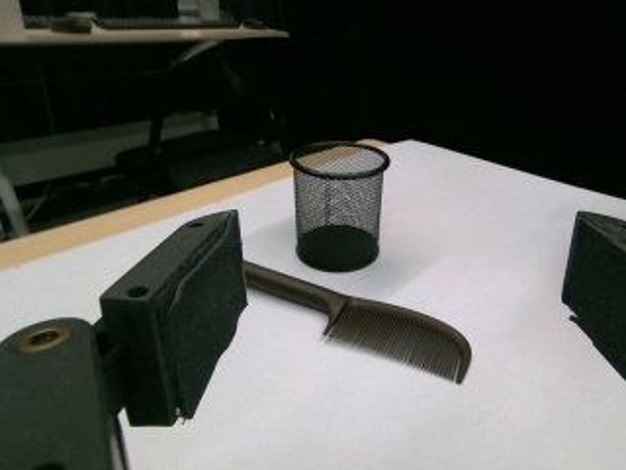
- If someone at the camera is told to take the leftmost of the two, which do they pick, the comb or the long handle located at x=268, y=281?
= the long handle
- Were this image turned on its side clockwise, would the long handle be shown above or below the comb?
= above
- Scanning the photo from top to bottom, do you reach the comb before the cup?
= no
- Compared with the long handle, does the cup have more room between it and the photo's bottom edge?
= yes
